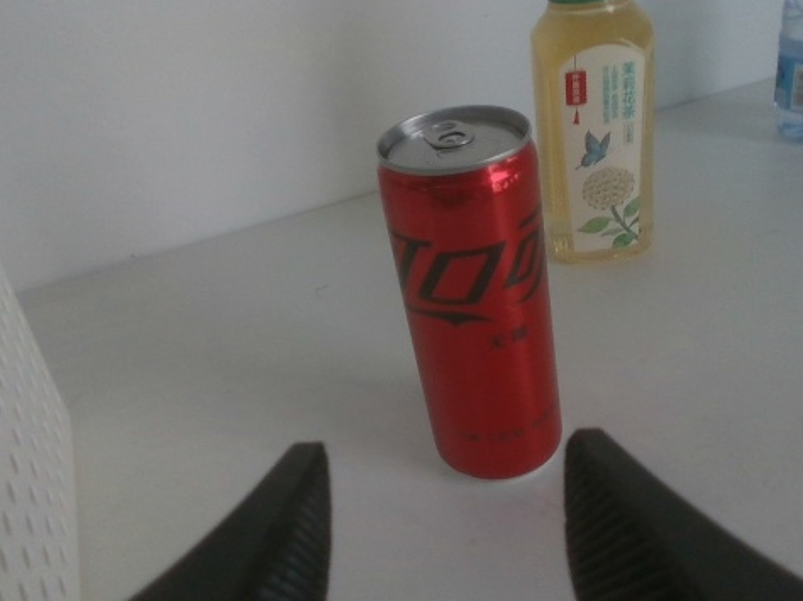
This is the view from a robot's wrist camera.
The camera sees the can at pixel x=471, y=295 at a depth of 255 mm.
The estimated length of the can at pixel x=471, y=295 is 148 mm.
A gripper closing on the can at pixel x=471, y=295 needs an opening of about 51 mm.
